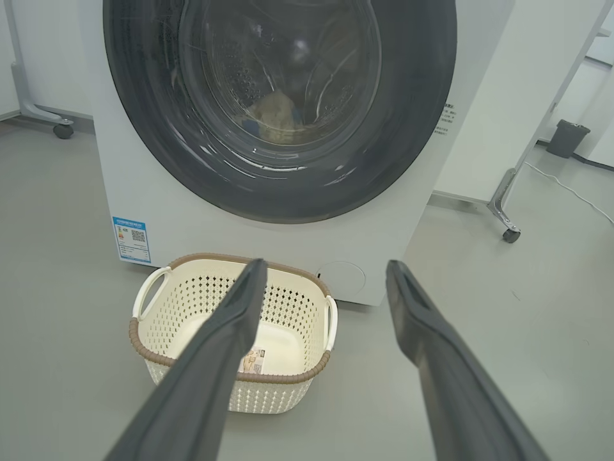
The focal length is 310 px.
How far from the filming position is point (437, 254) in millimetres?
995

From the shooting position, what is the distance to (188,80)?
487 mm

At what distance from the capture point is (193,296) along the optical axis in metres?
0.605

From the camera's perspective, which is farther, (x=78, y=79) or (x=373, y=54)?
(x=78, y=79)

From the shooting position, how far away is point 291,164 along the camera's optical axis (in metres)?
0.552

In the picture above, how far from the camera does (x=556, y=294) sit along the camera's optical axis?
3.066 feet

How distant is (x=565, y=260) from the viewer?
3.709ft

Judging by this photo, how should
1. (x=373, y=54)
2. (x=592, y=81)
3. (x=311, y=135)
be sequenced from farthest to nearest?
(x=592, y=81), (x=311, y=135), (x=373, y=54)

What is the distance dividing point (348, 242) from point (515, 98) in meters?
0.923

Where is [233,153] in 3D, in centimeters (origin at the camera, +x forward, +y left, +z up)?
(54.2, 12.5, 13.2)

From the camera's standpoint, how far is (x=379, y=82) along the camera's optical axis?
445mm

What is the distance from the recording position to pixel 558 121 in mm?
3012

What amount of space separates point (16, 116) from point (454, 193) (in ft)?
5.963

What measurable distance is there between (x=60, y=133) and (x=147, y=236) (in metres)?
0.932

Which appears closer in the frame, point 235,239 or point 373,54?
point 373,54

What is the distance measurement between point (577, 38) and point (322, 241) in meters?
1.123

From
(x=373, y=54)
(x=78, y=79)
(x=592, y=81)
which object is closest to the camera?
(x=373, y=54)

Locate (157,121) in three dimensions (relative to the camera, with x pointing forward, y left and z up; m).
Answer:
(0.490, 0.231, 0.168)

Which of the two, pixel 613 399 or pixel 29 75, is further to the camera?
pixel 29 75

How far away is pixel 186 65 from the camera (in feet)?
1.558

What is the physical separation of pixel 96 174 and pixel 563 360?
1.427 meters

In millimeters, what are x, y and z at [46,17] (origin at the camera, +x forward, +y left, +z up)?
(1048, 897, 731)

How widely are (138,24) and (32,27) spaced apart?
106.9 cm
